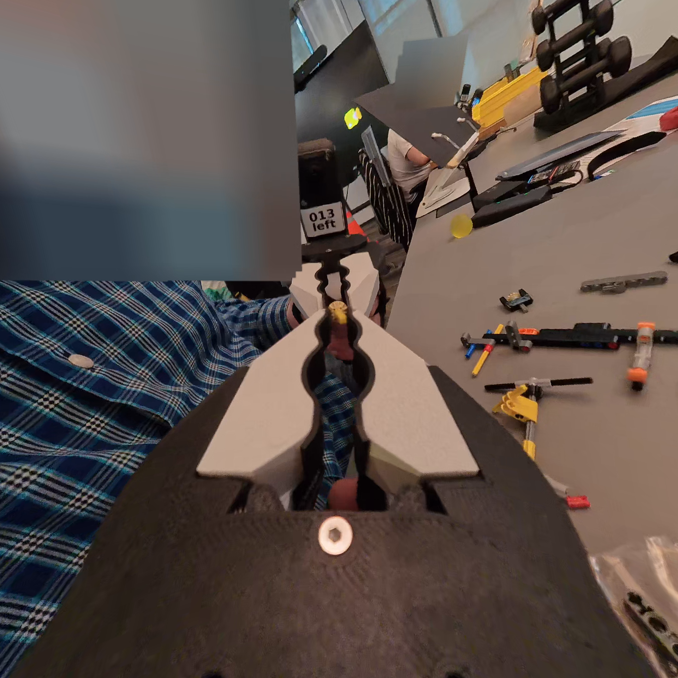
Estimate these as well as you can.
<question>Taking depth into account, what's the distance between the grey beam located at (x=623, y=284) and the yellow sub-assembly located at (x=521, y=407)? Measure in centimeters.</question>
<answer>Roughly 16.1 cm.</answer>
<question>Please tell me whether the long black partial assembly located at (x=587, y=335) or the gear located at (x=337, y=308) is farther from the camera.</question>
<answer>The long black partial assembly.</answer>
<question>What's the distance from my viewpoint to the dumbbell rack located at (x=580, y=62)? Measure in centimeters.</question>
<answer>Roughly 79.6 cm.</answer>
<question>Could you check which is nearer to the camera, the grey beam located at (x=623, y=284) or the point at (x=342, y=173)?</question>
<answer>The grey beam located at (x=623, y=284).</answer>
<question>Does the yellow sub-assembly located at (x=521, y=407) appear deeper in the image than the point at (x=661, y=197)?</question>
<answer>No.</answer>
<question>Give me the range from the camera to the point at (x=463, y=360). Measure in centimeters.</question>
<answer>Roughly 29.4 cm.</answer>
